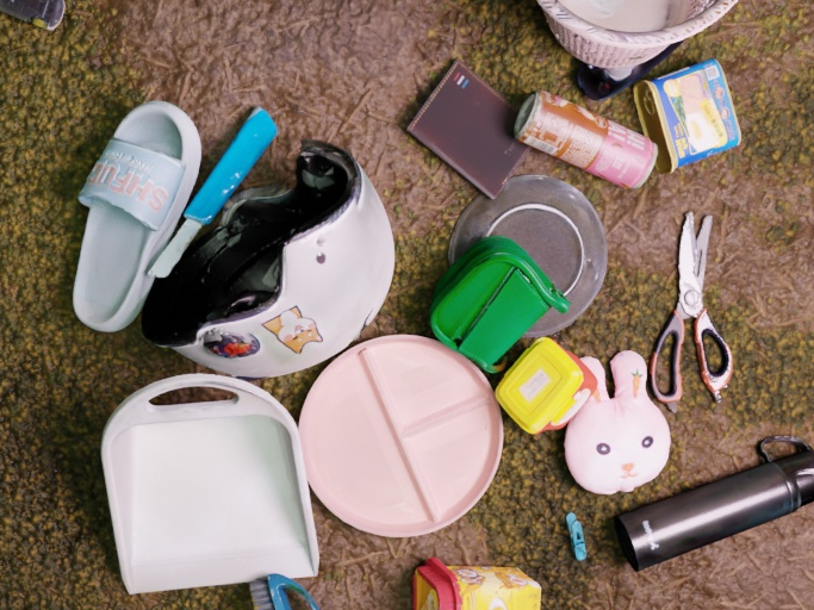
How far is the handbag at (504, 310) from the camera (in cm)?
117.4
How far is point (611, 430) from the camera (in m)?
1.209
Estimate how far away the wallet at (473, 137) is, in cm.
117.2
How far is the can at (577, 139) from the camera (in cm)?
116.3
